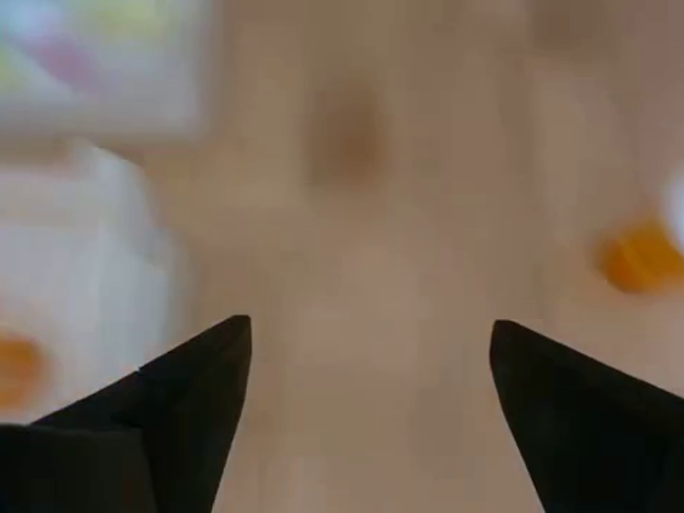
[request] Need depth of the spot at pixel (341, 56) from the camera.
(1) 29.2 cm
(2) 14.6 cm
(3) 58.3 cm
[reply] 1
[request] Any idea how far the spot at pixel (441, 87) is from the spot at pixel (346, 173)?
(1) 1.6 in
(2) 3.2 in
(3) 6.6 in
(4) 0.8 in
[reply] 2
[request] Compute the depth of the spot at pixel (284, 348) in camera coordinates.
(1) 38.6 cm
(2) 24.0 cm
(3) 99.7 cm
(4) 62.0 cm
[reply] 2
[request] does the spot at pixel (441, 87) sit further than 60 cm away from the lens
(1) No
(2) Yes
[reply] 1
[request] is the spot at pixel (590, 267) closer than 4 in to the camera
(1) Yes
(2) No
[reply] 2
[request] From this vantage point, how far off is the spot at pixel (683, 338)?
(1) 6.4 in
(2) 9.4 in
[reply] 2
